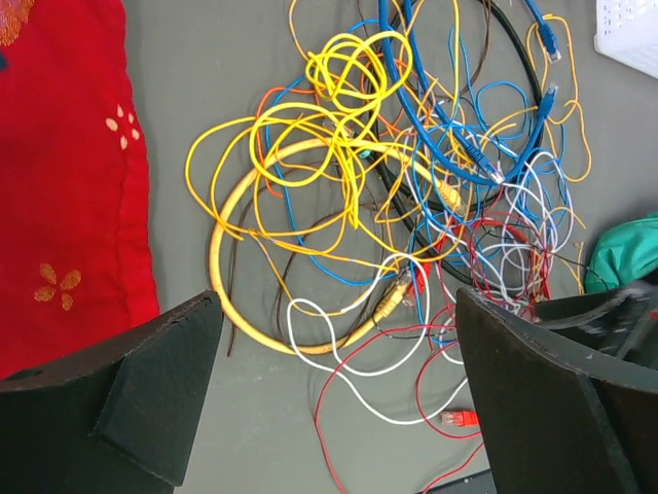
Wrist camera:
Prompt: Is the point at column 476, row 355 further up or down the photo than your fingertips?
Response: Down.

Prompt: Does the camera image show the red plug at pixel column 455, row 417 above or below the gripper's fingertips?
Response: Below.

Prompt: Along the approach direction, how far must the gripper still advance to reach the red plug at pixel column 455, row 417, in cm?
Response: 3.6 cm.

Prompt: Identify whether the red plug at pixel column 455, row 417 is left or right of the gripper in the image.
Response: Right.

